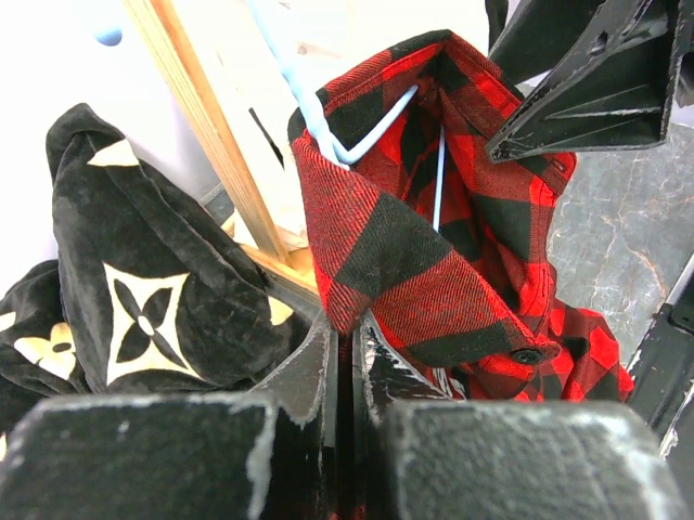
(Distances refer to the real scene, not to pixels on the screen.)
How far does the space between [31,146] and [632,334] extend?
2.662 feet

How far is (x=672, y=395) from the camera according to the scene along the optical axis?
1.512ft

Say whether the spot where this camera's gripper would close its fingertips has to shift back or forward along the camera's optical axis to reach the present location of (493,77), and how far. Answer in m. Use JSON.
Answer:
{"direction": "forward", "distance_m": 0.060}

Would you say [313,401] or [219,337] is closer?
[313,401]

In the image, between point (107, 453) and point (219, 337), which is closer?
point (107, 453)

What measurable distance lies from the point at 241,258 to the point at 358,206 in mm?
487

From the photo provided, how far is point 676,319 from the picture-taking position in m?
0.50

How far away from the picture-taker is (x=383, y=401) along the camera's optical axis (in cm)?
7.1

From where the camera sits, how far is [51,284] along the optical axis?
1.953 ft

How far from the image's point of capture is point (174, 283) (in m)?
0.50

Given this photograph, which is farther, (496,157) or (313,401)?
(496,157)

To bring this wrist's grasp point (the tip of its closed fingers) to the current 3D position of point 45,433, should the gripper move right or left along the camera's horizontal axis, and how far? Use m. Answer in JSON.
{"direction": "left", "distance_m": 0.022}

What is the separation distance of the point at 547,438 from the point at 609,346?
1.702 feet

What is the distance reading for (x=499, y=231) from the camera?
253mm

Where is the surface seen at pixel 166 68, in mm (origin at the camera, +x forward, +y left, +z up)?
(374, 167, 170)

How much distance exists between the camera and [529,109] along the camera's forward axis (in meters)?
0.20

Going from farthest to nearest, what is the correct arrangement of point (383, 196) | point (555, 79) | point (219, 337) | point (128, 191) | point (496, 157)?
point (128, 191)
point (219, 337)
point (496, 157)
point (555, 79)
point (383, 196)

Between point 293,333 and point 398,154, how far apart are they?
355mm

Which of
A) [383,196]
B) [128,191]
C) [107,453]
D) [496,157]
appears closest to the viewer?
[107,453]

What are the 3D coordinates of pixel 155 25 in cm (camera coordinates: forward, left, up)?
(32.9, 15.6, 18.4)

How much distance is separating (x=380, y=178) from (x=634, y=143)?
0.394 ft

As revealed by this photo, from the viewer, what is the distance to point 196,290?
49.8 centimetres

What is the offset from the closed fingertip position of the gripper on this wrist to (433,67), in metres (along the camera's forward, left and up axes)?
(0.058, -0.042, 0.114)

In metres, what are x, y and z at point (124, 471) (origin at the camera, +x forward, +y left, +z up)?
(0.031, 0.017, -0.016)

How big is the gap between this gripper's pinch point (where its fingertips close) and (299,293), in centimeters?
47.8

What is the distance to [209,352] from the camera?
48.6 centimetres

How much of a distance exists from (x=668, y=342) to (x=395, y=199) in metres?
0.53
